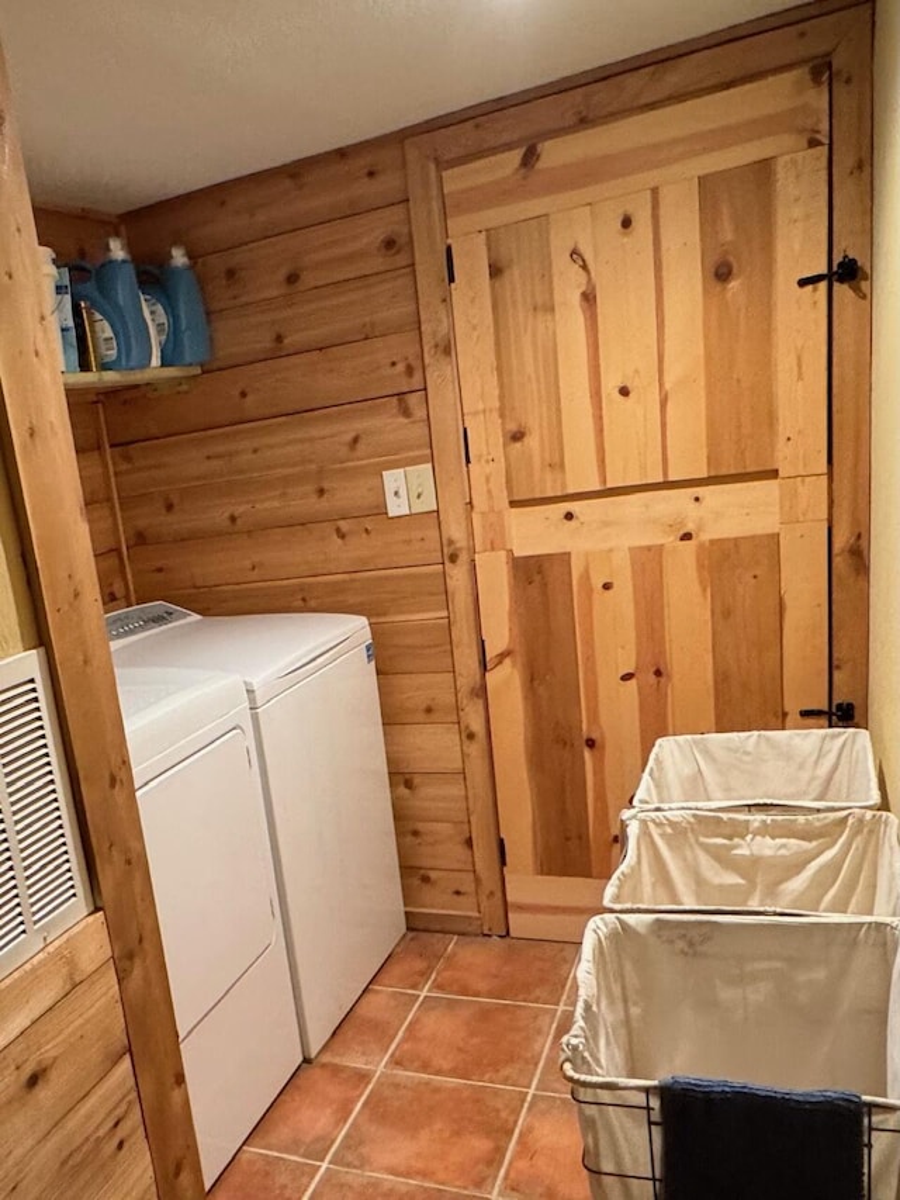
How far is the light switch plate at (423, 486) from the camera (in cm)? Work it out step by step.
Endpoints: (419, 464), (425, 513)
Actual span ~ 13.4 cm
Span in the image = sqrt((425 - 419)**2 + (513 - 464)**2) = 49 px
Focal length ~ 820 px
Distance = focal length * actual span / span in the image = 820 * 13.4 / 49 = 224.2 cm
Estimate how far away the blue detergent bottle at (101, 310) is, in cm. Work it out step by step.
Endpoints: (90, 265), (106, 370)
Actual span ~ 27.8 cm
Span in the image = sqrt((106 - 90)**2 + (370 - 265)**2) = 106 px
Distance = focal length * actual span / span in the image = 820 * 27.8 / 106 = 215.1 cm
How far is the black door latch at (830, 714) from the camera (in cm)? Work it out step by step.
Endpoints: (799, 714), (855, 714)
Actual span ~ 13.5 cm
Span in the image = 855 - 799 = 56 px
Distance = focal length * actual span / span in the image = 820 * 13.5 / 56 = 197.7 cm
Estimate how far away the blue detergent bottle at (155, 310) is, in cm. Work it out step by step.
Endpoints: (146, 266), (168, 366)
Actual span ~ 28.6 cm
Span in the image = sqrt((168 - 146)**2 + (366 - 266)**2) = 102 px
Distance = focal length * actual span / span in the image = 820 * 28.6 / 102 = 229.9 cm
